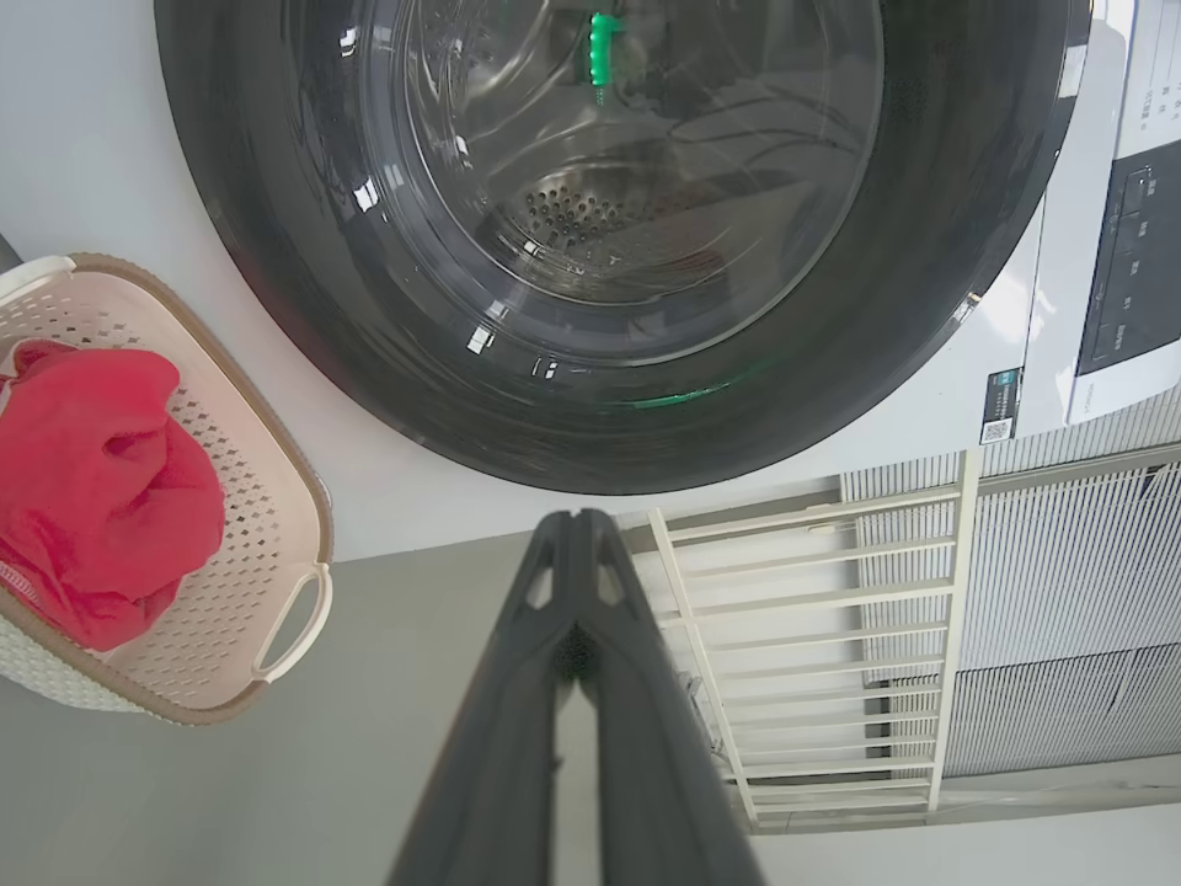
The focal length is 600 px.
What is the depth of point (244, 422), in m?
0.495
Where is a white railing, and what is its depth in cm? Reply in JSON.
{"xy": [819, 639], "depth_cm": 187.0}
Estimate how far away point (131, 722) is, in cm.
48.3
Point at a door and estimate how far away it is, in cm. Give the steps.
Position in the image: (279, 246)
Endpoints: (226, 247), (1014, 247)
Span in pixels = 1014 - 226 = 788 px
Real span ≈ 47.2 cm
Depth = focal length * real span / span in pixels = 600 * 47.2 / 788 = 35.9 cm
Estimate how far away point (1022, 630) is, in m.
1.890
